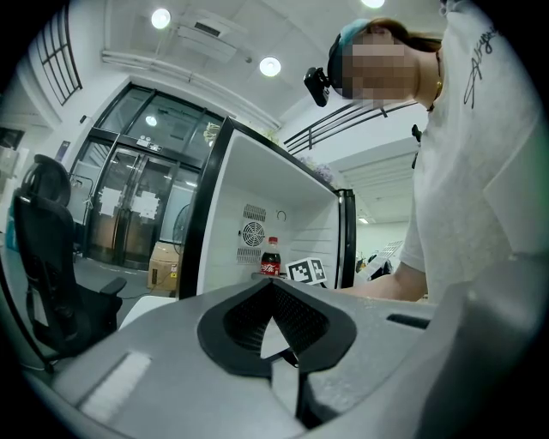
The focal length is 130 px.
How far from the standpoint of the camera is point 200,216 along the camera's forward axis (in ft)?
0.508

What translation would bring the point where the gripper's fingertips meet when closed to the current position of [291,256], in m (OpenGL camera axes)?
(0.066, -0.110, -0.400)

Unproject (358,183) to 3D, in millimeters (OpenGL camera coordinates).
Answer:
(2038, 782, -2694)

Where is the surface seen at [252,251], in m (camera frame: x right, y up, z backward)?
(-0.070, -0.120, -0.431)

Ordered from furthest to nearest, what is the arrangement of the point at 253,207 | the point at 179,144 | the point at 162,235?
the point at 179,144
the point at 162,235
the point at 253,207

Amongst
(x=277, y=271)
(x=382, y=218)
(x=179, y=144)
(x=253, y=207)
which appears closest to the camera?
(x=277, y=271)

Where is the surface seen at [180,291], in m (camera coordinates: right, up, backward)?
(-0.114, -0.093, -0.127)

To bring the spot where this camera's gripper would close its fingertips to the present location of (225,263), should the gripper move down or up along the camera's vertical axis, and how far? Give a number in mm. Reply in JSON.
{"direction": "down", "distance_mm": 90}

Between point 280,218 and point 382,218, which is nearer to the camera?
point 280,218

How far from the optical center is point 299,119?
3098 millimetres

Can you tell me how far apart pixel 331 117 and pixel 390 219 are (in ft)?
14.980

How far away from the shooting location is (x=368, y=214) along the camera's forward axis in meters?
4.216

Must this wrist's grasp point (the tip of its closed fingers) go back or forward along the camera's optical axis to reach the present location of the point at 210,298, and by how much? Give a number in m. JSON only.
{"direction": "back", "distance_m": 0.039}

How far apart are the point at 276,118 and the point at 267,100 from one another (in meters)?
0.686

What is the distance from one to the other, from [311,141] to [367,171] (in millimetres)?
1343

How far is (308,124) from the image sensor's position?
277.1 cm

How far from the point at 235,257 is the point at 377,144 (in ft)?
7.510

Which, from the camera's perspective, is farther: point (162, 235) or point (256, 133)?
point (162, 235)

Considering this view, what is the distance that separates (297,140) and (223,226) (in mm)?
3277

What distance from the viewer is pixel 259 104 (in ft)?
10.533

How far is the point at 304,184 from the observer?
35.2 centimetres

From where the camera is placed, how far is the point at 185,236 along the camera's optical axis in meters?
0.145

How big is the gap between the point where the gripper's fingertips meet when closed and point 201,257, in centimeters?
10.7

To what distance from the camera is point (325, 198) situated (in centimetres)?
41.9

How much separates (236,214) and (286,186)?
183mm

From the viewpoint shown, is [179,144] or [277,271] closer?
[277,271]

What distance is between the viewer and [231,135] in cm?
19.3
